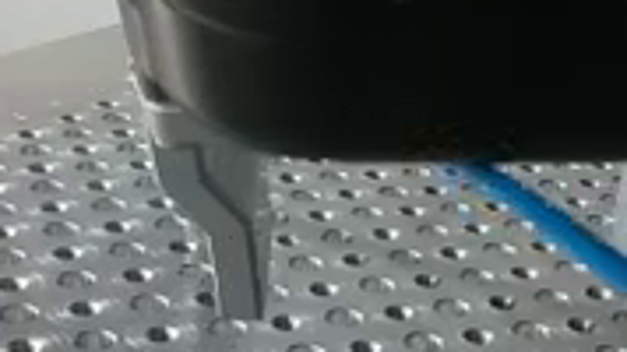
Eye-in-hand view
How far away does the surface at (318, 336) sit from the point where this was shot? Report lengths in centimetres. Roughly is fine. 24
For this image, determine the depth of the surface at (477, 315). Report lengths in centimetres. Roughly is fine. 25
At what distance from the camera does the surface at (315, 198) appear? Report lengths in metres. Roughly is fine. 0.31
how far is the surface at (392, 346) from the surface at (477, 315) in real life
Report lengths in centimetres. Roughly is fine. 3
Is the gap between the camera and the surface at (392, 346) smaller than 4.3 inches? no
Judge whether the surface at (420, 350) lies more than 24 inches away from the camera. no
